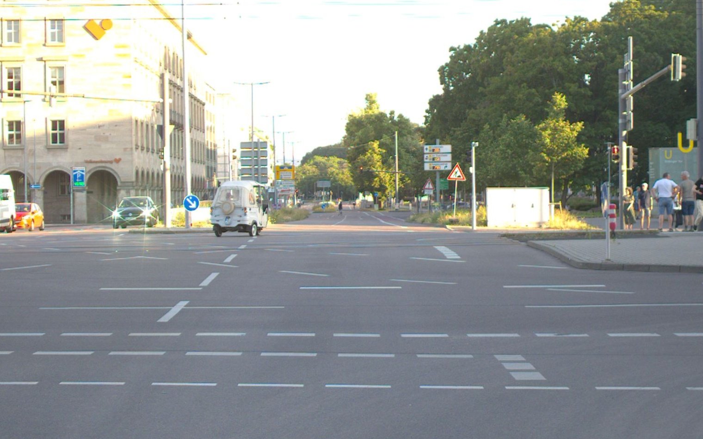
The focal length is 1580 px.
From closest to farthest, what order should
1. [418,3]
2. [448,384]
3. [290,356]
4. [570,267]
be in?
[448,384] → [290,356] → [570,267] → [418,3]

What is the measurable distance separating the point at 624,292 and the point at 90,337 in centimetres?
844

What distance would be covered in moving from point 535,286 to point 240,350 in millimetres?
8837

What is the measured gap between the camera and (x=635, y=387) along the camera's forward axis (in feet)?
41.0

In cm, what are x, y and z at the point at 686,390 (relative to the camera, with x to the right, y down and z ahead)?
(262, 133, 1239)

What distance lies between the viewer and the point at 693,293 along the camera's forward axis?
70.5 feet

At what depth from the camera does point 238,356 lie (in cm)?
1450

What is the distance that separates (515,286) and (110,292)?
5.83m

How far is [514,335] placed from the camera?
1648cm

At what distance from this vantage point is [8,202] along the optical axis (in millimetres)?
70595

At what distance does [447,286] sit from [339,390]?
11002 mm

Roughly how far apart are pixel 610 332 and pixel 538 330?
0.76 metres

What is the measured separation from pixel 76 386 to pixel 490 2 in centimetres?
2545

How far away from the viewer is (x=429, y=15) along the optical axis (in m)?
39.2

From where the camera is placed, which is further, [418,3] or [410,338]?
[418,3]

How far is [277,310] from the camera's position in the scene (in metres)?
19.2

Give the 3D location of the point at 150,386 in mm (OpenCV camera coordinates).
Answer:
(-1555, 1286, 12253)

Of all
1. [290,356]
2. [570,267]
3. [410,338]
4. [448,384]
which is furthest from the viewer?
[570,267]

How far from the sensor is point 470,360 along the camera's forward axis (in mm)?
14396

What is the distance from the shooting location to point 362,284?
77.6 ft

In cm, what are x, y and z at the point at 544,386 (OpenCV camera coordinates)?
(152, 131, 1253)

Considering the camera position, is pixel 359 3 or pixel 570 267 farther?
pixel 359 3
